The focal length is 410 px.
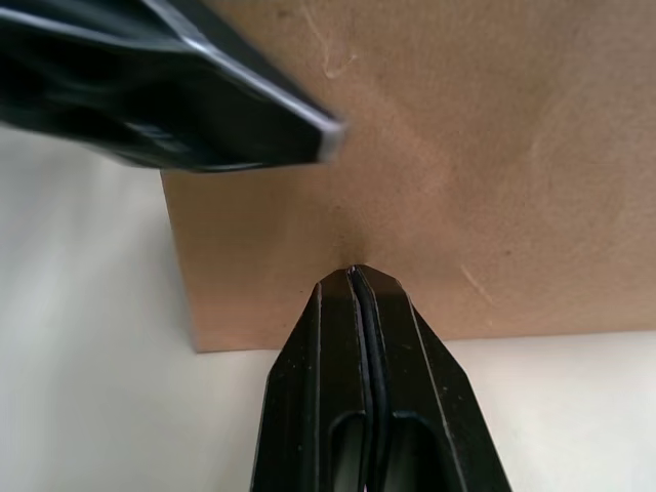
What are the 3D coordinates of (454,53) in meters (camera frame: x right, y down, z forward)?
(0.021, -0.031, 0.065)

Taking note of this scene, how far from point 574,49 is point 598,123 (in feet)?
0.052

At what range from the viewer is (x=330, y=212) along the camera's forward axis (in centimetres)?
8.6

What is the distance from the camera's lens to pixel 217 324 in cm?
11.1

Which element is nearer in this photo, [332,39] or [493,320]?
[332,39]

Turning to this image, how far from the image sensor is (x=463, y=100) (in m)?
0.070

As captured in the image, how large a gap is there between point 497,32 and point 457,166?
2.4 centimetres

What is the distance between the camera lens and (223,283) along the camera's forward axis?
0.328 feet

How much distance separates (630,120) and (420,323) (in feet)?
0.177

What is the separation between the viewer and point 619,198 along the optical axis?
0.085 metres

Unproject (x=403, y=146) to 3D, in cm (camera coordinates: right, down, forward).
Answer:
(1.5, -1.9, 7.6)

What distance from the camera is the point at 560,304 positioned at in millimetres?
116

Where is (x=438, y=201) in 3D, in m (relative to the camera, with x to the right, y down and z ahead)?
(0.024, -0.009, 0.085)

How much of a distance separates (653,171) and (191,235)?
0.316ft

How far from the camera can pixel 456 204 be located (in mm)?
86

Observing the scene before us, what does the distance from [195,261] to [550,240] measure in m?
0.082

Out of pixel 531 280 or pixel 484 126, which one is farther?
pixel 531 280

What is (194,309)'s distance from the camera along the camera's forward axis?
10.7 centimetres

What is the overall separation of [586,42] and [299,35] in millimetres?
46

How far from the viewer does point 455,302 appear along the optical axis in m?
0.111
